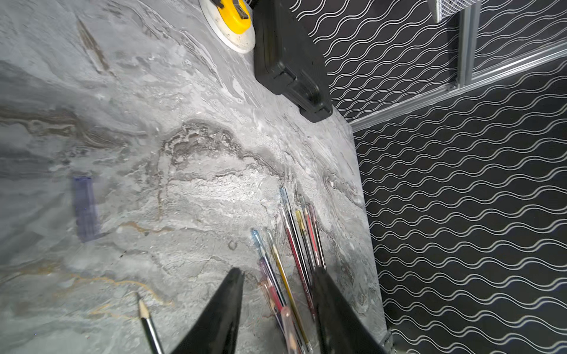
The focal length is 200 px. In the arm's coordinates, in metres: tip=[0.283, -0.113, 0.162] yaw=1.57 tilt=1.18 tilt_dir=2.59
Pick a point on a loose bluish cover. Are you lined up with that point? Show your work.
Loose bluish cover: at (86, 211)
Spot straight below the gripper: (150, 274)
Offset right in the image ≈ -0.058 m
Offset up in the image ≈ 0.043 m
Image right, in the arm's axes = (cos(yaw), sin(yaw)) = (cos(1.57), sin(1.57)) = (0.001, 1.000)
Image up, in the arm's axes = (-sin(yaw), cos(yaw)) = (-1.000, 0.001)
Move = offset right × image right + offset up × image up = -0.058 × (0.001, 1.000) + 0.043 × (-1.000, 0.001) = (-0.043, -0.058) m
Goal = tip + move = (0.283, -0.113) + (-0.043, -0.058) = (0.240, -0.171) m
Length of the move = √((-0.043)² + (-0.058)²) = 0.072 m
Lined up (within 0.02 m)? 0.072 ≥ 0.02, so no
